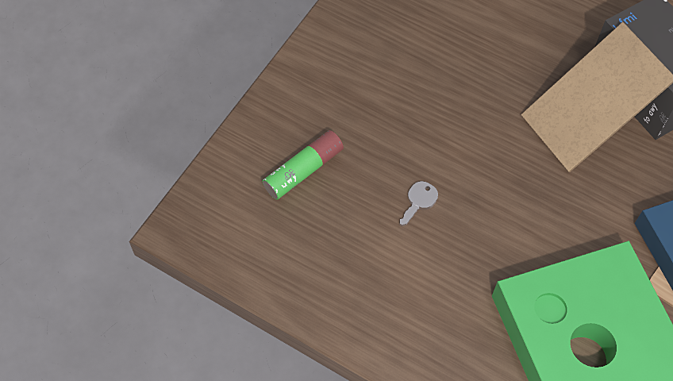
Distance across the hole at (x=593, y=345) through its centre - 3.1 cm
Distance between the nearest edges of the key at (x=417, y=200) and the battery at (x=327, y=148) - 5.9 cm
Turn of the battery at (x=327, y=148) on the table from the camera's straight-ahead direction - 47 deg
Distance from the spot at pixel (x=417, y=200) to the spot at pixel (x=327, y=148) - 7.8 cm
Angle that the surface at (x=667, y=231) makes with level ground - 0 deg
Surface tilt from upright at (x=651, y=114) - 0 deg
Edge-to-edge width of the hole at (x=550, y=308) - 2.2 cm
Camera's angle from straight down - 29 deg
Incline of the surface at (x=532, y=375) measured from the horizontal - 90 deg
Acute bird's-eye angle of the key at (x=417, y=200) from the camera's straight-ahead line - 34 deg
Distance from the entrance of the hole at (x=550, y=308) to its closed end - 0.4 cm
